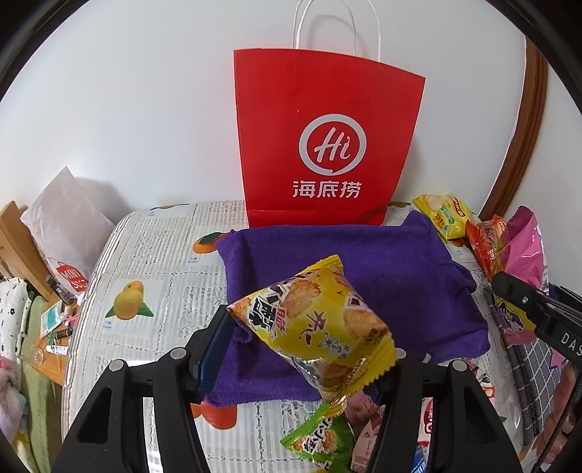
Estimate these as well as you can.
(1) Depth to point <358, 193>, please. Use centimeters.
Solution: about 30 centimeters
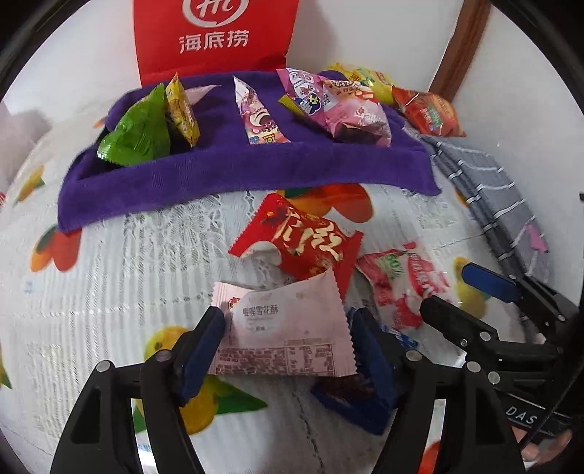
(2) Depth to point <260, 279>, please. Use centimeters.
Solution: about 14 centimeters
